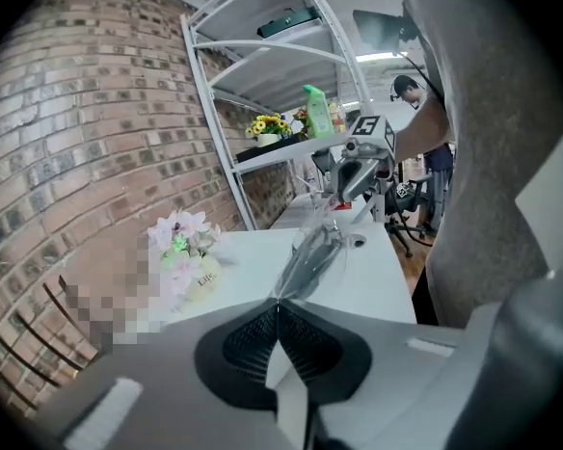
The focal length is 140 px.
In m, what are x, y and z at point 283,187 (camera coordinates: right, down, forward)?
(0.023, -0.338, 1.278)

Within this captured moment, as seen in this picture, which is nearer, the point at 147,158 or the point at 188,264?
the point at 188,264

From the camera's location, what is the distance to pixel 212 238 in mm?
287

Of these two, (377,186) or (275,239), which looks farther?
(275,239)

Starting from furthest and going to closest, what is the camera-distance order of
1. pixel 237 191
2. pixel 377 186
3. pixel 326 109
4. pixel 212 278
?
pixel 237 191, pixel 326 109, pixel 212 278, pixel 377 186

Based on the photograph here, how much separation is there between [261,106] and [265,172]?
0.512 m

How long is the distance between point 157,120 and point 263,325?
65.6cm

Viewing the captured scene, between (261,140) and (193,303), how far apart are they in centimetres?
69.1

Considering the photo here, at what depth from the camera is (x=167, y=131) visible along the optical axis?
382 mm

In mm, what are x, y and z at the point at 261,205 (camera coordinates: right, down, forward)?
(-129, -127, 936)

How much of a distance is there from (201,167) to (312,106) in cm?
50.8

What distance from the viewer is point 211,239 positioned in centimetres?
28.8

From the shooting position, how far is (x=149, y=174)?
1.127ft

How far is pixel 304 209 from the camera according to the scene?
42.94 inches

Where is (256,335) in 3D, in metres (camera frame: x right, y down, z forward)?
(-0.015, 0.069, 0.076)

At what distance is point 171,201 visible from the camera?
41.2 cm

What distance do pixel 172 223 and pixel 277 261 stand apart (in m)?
0.259

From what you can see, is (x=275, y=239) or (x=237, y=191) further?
(x=237, y=191)

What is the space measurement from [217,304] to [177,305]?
122mm

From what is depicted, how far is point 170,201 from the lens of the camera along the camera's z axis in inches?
16.11

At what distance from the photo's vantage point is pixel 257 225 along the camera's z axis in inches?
34.43

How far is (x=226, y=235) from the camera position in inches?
23.86

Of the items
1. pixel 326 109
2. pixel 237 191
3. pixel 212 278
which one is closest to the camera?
pixel 212 278
